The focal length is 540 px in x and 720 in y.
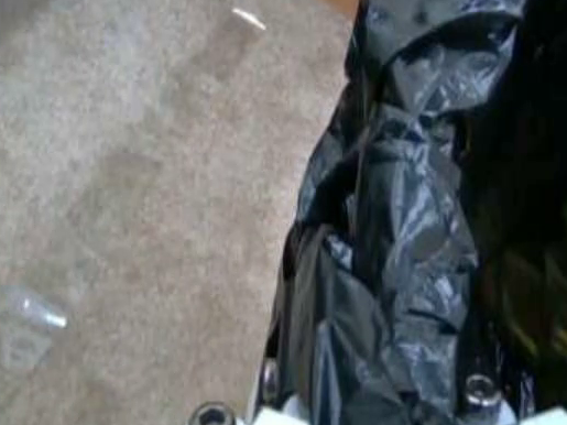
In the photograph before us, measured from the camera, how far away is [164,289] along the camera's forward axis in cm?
50.0

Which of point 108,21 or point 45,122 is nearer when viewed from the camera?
point 45,122

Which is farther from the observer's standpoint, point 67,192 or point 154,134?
point 154,134

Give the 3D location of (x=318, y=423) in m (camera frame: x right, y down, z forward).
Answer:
(0.006, 0.026, 0.088)

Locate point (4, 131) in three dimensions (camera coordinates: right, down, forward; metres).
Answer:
(-0.265, -0.057, 0.530)

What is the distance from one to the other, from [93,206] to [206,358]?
0.509 ft

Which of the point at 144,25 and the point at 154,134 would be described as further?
the point at 144,25

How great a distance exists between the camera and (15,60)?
578 millimetres

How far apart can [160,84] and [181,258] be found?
0.600 ft

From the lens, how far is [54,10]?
2.081 feet

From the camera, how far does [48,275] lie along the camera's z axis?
1.543ft

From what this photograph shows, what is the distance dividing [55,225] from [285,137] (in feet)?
0.896

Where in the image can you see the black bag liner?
(404,233)

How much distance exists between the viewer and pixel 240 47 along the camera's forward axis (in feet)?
2.322

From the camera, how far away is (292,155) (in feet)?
2.102

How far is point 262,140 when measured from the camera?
2.093 ft

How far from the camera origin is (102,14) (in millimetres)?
655

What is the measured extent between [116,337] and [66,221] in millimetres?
100
